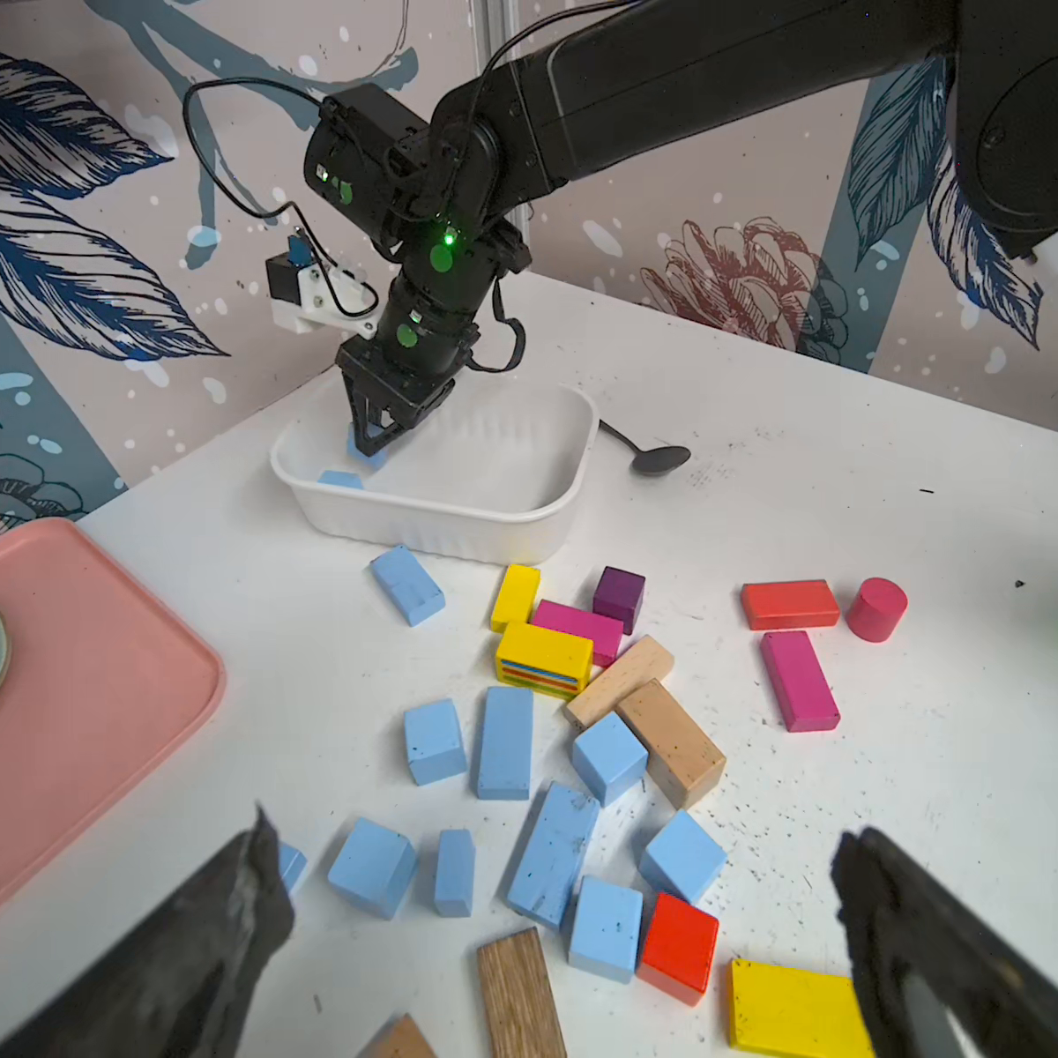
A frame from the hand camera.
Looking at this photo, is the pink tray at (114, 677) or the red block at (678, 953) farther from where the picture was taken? I'd go with the pink tray.
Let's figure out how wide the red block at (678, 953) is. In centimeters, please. My estimate is 3.0 cm.
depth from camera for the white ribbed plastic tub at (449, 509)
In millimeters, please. The depth is 414 mm.
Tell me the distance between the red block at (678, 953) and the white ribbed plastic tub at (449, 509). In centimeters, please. About 27.2 cm apart.
